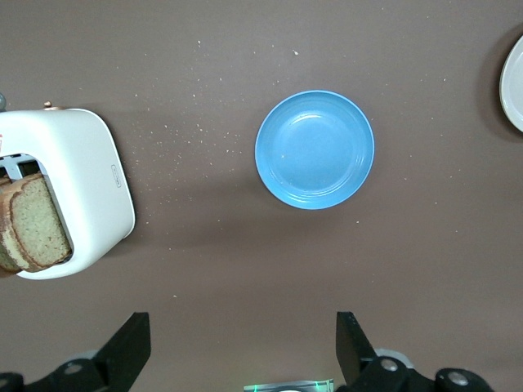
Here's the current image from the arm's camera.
1. To centre the toaster, which direction would be productive to pan, right or left?
left
2. To move the toaster closer to the middle of the picture, which way would it have to go, left or right?
right
